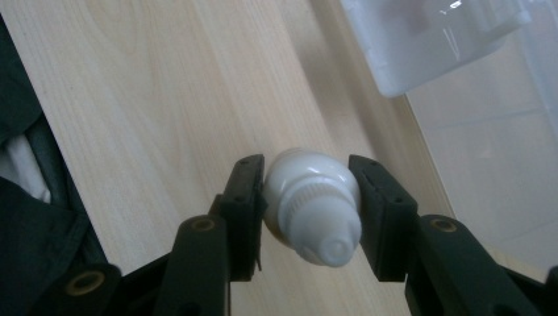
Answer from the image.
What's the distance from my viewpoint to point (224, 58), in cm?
17.9 cm

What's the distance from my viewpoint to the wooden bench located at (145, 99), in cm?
17.6 cm

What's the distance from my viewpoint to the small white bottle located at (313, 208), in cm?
7.2 cm

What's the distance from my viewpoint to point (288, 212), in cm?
7.7 cm

